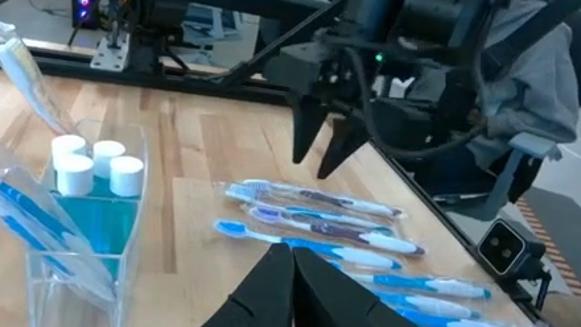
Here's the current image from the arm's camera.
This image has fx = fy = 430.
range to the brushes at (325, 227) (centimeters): 42.3
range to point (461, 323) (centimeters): 35.6
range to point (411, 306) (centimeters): 35.6
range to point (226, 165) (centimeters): 48.4
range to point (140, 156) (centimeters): 44.1
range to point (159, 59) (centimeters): 64.8
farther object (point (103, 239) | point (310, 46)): point (310, 46)
